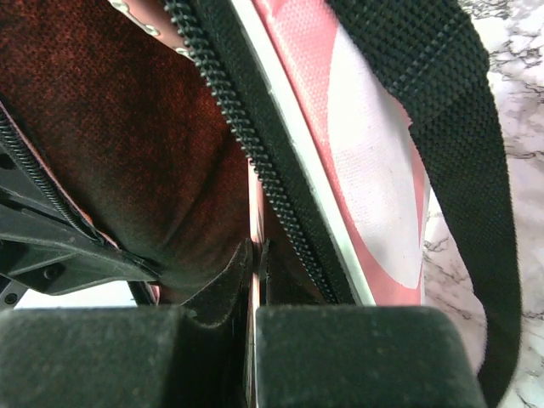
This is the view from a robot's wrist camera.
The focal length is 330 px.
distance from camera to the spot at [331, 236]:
91 millimetres
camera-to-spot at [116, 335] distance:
32 millimetres
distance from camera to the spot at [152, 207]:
126 millimetres
